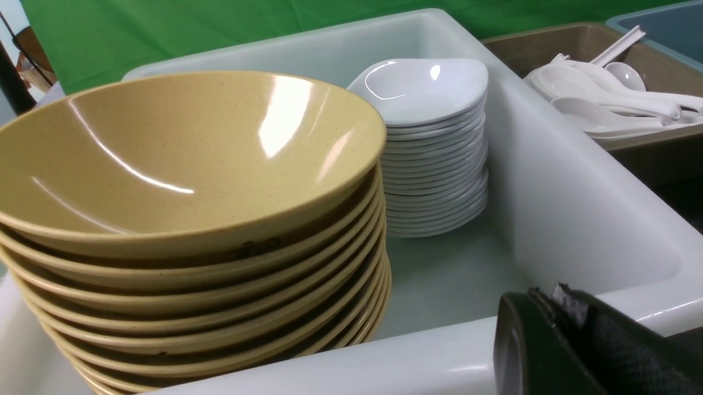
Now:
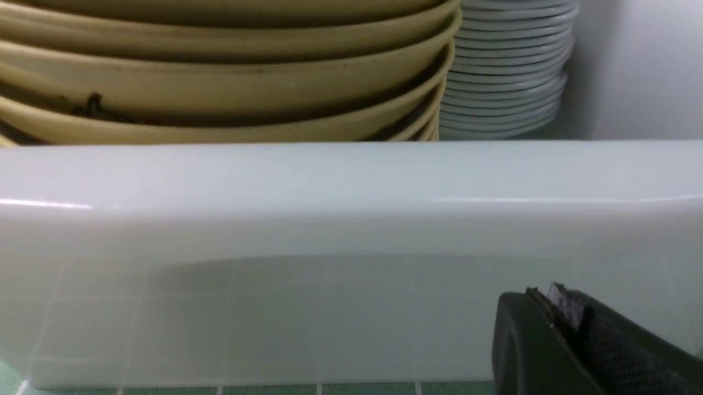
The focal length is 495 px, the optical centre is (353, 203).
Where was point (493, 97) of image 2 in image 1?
[432, 207]
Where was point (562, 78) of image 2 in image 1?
[484, 176]
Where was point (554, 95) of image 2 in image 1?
[482, 191]
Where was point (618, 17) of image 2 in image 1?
[513, 134]
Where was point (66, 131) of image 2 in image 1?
[149, 375]
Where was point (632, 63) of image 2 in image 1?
[528, 172]
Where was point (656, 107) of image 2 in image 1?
[548, 209]
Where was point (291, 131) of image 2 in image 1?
[284, 341]
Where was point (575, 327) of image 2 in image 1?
on the gripper
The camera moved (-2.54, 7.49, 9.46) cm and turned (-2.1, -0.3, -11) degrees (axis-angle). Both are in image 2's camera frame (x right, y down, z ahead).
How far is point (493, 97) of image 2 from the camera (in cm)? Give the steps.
Match in image 1: (432, 207)
Lens distortion: small
With the camera's turn undone = (432, 207) rotated by (2.1, 0.3, 11) degrees = (434, 204)
Shift in y = 204 − 97 = 107 px
Pixels from centre = 204 − 203 = 1 px
Depth = (focal length × move down − pixels from centre × move ahead) ÷ shift = (495 × 7.49 − 1 × 9.46) ÷ 107 = (3707.55 − 9.46) ÷ 107 = 3698.09 ÷ 107 = 34.6 cm
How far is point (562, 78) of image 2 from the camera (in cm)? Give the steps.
Match in image 1: (484, 176)
Lens distortion: small
With the camera's turn undone = (484, 176) rotated by (2.1, 0.3, 11) degrees = (491, 184)
Shift in y = 184 − 78 = 106 px
Pixels from centre = 184 − 203 = -19 px
Depth = (focal length × move down − pixels from centre × move ahead) ÷ shift = (495 × 7.49 − (-19) × 9.46) ÷ 106 = (3707.55 − (-179.74)) ÷ 106 = 3887.29 ÷ 106 = 36.7 cm
